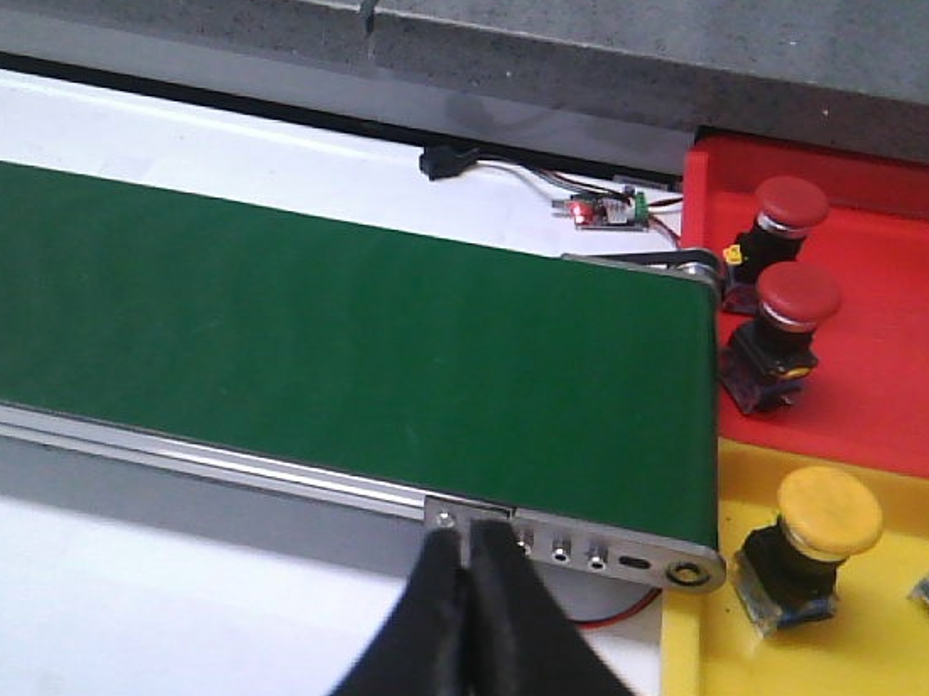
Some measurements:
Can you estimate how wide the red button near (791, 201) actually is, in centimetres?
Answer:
roughly 3.7 cm
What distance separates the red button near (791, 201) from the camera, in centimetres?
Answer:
roughly 43.0 cm
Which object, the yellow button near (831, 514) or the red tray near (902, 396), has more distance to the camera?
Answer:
the red tray
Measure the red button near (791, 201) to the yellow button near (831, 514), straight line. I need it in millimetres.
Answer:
roughly 189 mm
